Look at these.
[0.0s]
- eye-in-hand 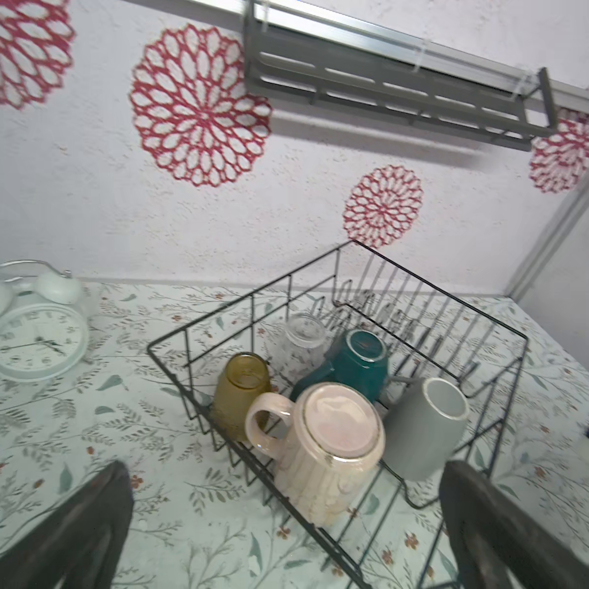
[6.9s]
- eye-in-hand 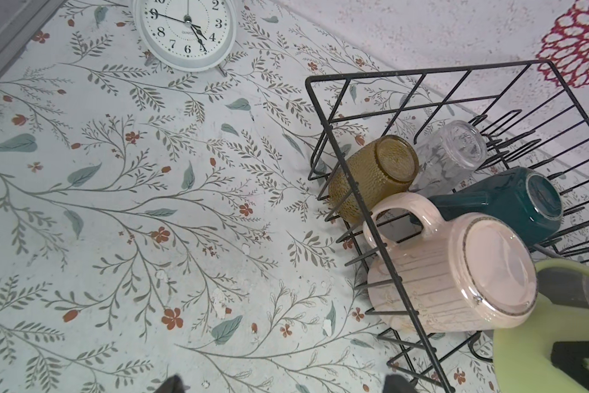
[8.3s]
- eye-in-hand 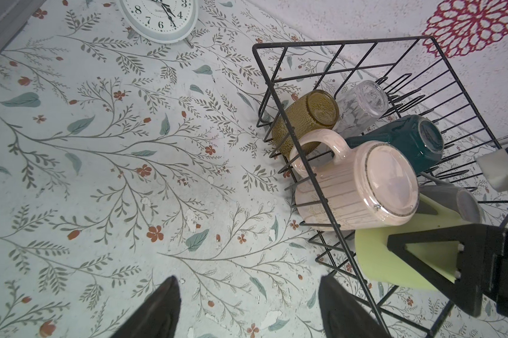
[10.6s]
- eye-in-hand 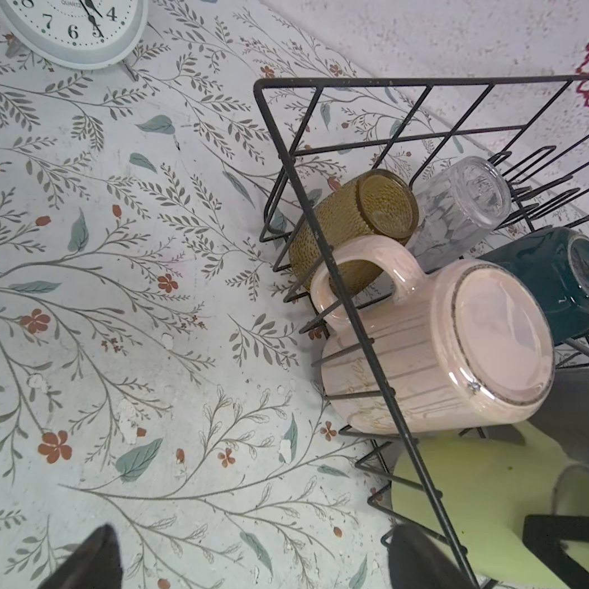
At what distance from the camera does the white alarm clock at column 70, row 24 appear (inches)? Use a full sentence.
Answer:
The white alarm clock at column 70, row 24 lies at roughly 10.1 inches from the camera.
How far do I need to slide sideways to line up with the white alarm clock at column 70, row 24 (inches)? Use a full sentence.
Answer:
Taken left-right from the claw, the white alarm clock at column 70, row 24 is located 5.2 inches to the left.
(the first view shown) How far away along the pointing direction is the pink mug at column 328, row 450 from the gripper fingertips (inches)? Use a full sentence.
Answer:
The approach depth from the fingertips to the pink mug at column 328, row 450 is about 4.9 inches.
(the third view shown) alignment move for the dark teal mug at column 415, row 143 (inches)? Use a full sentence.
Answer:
Lining the jaws up with the dark teal mug at column 415, row 143 requires a translation of 7.6 inches to the right and 0.5 inches up.
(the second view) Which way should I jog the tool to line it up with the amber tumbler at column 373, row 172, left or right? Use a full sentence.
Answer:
Relative to my fingers, the amber tumbler at column 373, row 172 is on my right.
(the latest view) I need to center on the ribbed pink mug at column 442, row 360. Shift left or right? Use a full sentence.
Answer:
With the gripper as reference, the ribbed pink mug at column 442, row 360 sits to the right.
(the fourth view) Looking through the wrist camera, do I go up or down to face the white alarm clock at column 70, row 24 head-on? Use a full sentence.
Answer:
Pointing the TCP at the white alarm clock at column 70, row 24 means moving it in the image up.
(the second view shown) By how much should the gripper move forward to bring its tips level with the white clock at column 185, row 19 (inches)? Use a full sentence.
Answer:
The along-axis distance from the fingertips to the white clock at column 185, row 19 works out to 11.0 inches.
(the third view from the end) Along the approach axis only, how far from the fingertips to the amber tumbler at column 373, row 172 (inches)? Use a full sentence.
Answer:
The amber tumbler at column 373, row 172 lies ahead of the gripper tips, along the gripper axis, by 7.6 inches.
